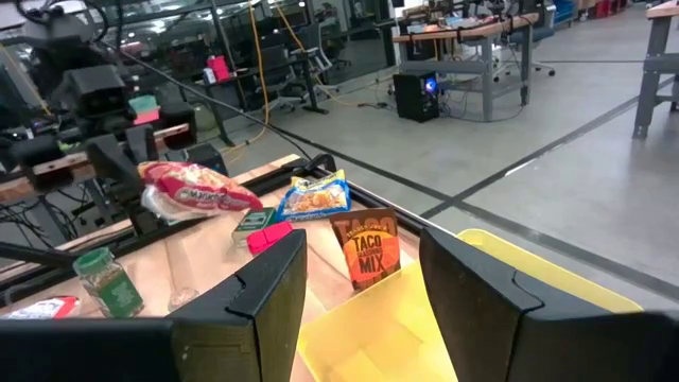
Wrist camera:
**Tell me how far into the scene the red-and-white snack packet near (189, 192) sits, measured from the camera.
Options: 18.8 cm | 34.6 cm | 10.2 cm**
34.6 cm

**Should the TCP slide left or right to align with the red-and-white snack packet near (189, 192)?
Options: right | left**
left

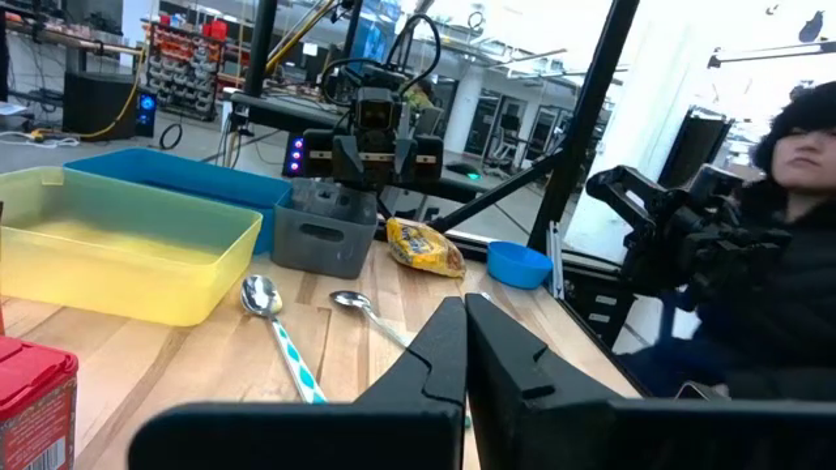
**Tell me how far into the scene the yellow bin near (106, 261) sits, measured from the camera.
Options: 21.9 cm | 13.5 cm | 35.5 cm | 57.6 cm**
35.5 cm

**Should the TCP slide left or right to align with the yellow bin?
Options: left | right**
left

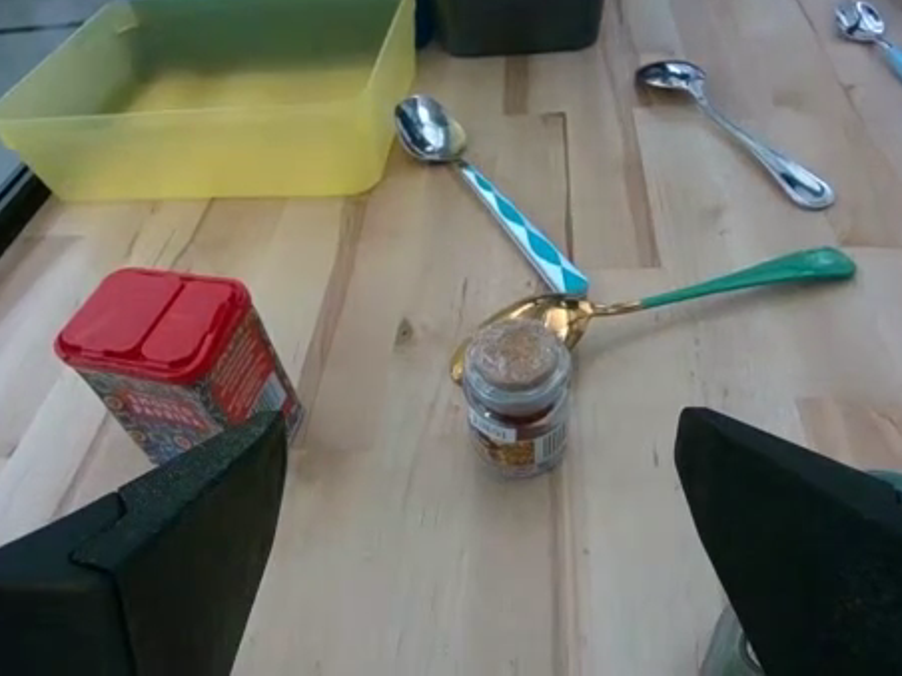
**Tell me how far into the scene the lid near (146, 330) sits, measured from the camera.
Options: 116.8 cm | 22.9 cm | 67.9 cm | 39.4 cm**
22.9 cm

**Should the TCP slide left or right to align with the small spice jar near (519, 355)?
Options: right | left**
right

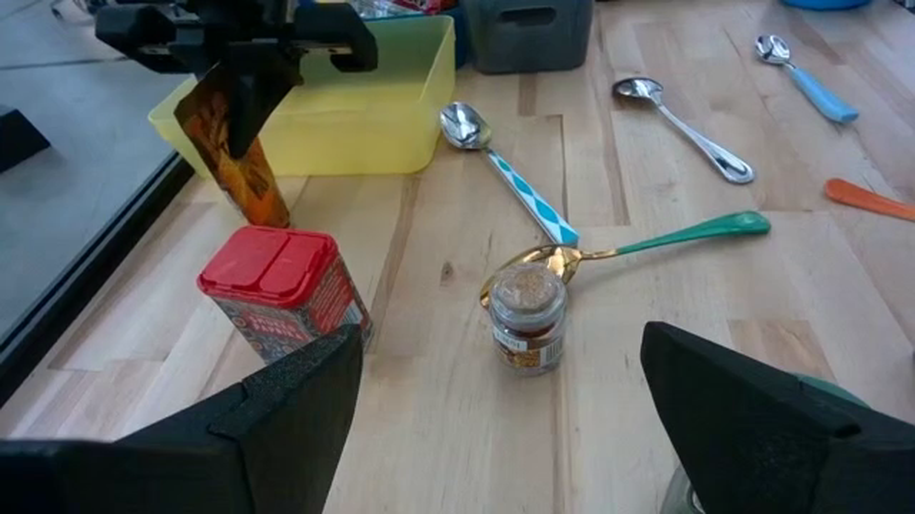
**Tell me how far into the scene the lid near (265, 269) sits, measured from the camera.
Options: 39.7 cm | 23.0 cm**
23.0 cm

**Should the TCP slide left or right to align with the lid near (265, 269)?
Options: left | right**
left

